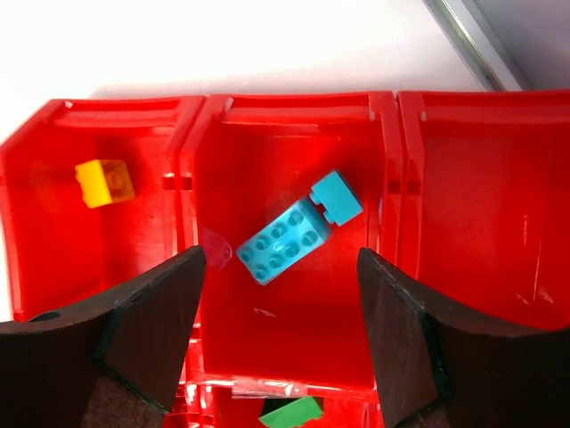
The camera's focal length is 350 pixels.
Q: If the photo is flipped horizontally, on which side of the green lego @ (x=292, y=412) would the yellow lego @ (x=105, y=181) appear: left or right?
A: Right.
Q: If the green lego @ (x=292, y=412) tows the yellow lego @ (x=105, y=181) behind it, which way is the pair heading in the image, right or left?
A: Right.
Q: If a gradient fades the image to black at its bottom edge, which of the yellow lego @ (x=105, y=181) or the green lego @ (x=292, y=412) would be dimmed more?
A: The green lego.
